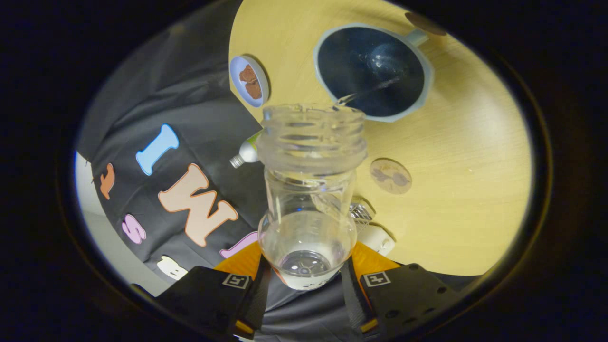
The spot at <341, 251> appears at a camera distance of 9.3 centimetres.
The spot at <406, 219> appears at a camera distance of 32.0 centimetres.
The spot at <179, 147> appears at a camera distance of 53.3 centimetres.
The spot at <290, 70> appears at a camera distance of 23.6 centimetres.
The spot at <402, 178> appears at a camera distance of 25.5 centimetres.
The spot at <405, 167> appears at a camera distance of 23.5 centimetres.
